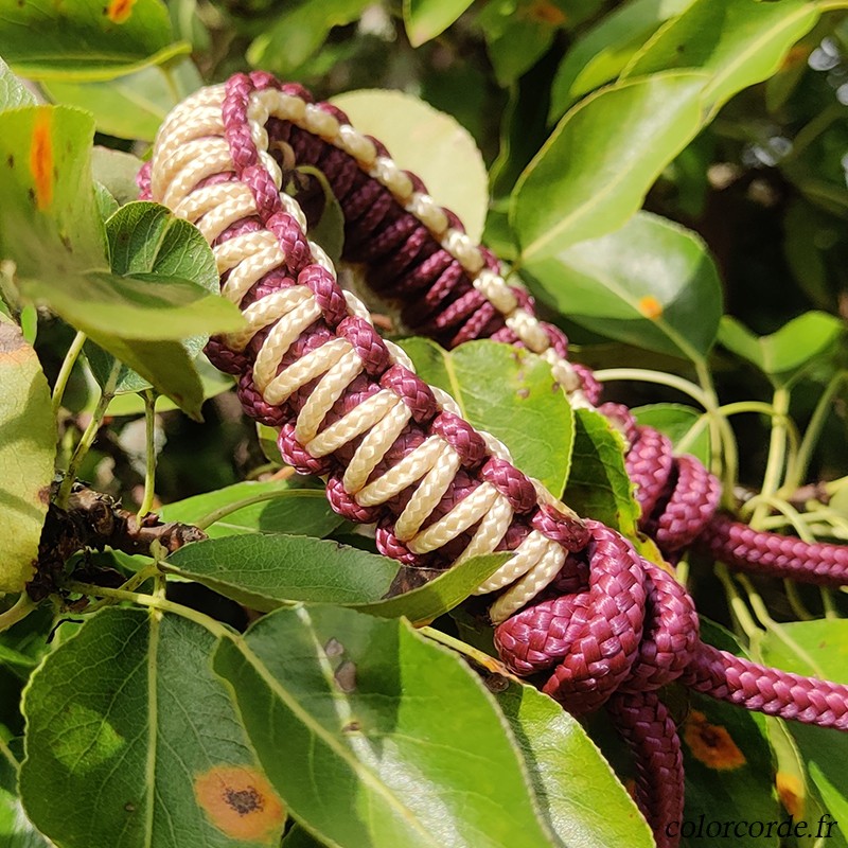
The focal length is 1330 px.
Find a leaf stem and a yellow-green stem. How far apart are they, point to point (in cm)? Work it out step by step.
Leaf stem: pixel (152, 605), depth ≈ 14.7 cm
Yellow-green stem: pixel (148, 453), depth ≈ 15.9 cm
Gap in the image plane ≈ 1.7 cm
Depth gap = 15.9 - 14.7 = 1.2 cm
Total distance = √(gap in the image plane² + depth gap²) = √(1.7² + 1.2²) = 2.1 cm
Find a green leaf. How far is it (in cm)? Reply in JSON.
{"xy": [324, 576], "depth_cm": 14.4}
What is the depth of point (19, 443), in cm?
13.9
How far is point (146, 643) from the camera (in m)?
0.15
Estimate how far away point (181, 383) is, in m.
0.14
